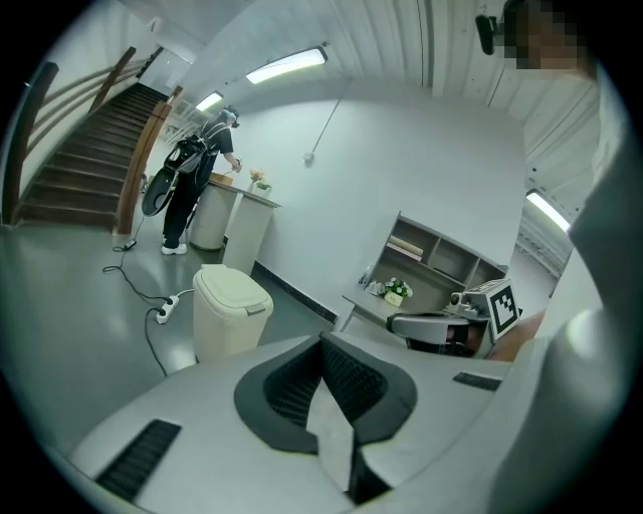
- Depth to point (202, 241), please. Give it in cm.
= 146.1
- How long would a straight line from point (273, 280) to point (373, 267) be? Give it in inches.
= 42.0
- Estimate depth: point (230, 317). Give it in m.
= 0.362
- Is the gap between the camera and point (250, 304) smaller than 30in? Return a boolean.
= true
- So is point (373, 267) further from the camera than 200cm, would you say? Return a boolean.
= false
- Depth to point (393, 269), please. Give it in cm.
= 106.8
